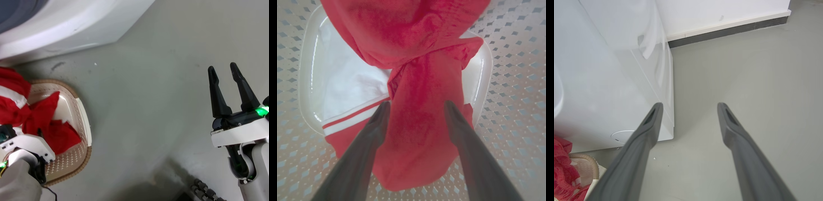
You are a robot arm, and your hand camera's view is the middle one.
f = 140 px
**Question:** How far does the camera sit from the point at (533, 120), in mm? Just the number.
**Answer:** 131

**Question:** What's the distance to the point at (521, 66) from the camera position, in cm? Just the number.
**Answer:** 15

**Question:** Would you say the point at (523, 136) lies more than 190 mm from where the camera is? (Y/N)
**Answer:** N

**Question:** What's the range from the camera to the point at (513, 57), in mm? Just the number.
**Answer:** 155

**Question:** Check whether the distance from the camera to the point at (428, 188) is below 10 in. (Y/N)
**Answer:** Y

